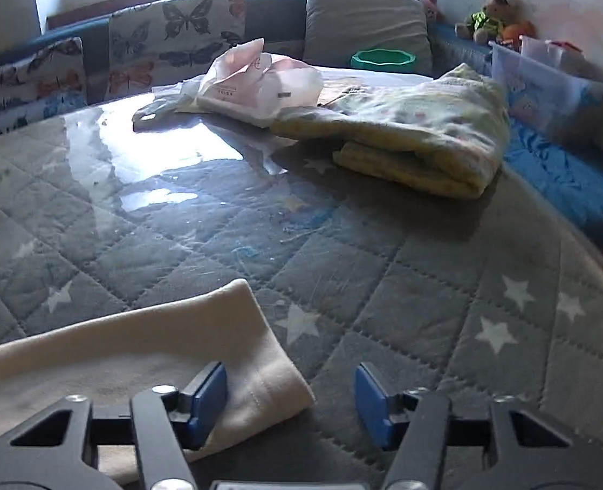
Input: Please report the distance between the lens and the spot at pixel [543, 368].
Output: approx. 0.164m
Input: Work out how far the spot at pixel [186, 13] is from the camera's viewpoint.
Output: approx. 1.440m
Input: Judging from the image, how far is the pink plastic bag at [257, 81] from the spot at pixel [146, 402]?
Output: approx. 0.323m
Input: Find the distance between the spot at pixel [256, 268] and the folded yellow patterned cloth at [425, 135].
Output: approx. 0.149m
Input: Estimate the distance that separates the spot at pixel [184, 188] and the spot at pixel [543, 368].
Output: approx. 0.264m
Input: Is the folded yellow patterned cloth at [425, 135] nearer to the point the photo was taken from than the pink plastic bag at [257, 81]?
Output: yes
